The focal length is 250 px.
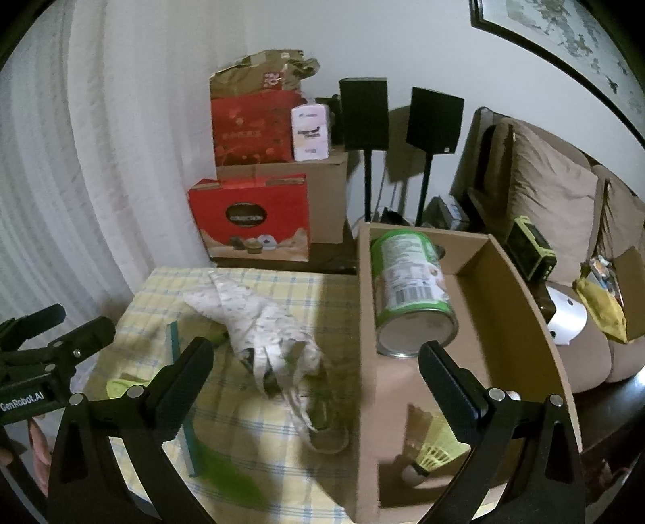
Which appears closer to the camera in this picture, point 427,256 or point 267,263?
point 427,256

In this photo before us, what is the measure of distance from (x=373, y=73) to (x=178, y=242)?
34.65 inches

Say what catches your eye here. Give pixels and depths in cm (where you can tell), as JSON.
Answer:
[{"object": "green can", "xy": [411, 290], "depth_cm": 24.2}, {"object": "bag", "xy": [266, 326], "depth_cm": 28.8}, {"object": "yellow shuttlecock", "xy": [431, 452]}, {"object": "cardboard box", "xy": [475, 323], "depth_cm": 31.4}, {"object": "squeegee", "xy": [189, 440], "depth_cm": 19.9}]

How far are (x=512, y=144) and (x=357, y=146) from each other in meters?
0.575

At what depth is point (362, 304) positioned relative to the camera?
9.50 inches

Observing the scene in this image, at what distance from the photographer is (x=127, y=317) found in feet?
1.114

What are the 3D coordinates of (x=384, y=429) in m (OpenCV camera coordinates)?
(0.074, 0.173, 0.217)

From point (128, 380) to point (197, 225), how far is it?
0.501 meters

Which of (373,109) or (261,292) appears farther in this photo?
(373,109)

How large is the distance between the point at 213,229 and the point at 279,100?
39.7 centimetres

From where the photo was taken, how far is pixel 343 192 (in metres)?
0.661

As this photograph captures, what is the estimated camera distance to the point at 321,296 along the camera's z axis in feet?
1.233

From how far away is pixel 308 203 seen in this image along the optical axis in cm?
63.7

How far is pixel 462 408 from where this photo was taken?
61 mm

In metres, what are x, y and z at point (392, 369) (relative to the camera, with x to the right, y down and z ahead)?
(0.092, 0.123, 0.274)

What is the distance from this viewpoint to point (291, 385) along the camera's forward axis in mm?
249

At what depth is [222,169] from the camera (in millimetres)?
638

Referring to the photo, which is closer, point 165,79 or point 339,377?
point 339,377
